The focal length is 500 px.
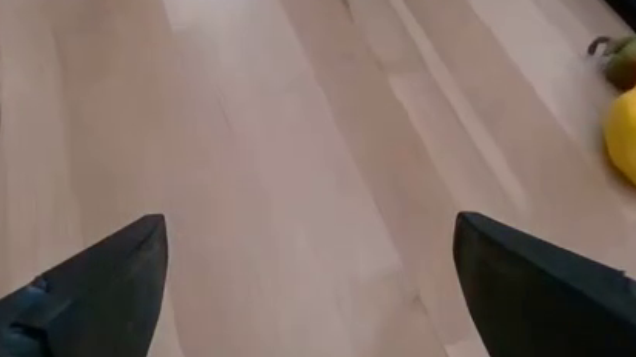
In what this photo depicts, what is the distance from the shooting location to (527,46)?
390 millimetres

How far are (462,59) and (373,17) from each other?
7.6 cm

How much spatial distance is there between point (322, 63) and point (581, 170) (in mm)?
187

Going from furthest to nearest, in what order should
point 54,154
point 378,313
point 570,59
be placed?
point 570,59, point 54,154, point 378,313

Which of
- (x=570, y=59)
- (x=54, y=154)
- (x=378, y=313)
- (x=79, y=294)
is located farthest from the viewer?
(x=570, y=59)

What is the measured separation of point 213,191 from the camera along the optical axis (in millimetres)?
327

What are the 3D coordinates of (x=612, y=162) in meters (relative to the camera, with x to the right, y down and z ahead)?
(0.189, -0.011, 0.346)

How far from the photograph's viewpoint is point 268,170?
1.100ft

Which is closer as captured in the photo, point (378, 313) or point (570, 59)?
point (378, 313)

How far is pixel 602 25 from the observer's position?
1.317 ft

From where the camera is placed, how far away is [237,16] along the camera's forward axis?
39.8cm

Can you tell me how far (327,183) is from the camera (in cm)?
33.2

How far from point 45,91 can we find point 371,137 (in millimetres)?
248

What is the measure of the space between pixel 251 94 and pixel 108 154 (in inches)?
4.37

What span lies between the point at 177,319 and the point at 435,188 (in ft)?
0.588

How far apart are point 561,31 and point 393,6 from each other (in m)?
0.127

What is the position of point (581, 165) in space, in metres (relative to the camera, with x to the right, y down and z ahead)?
(0.169, -0.009, 0.345)

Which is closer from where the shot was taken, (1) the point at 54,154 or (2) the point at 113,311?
(2) the point at 113,311

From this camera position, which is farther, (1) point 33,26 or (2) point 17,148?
(1) point 33,26

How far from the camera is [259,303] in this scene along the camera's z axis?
0.295 m

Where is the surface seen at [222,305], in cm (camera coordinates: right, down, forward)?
(-5.6, 7.4, 29.3)

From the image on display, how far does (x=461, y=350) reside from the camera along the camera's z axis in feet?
0.946

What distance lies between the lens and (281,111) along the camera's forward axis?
357 mm
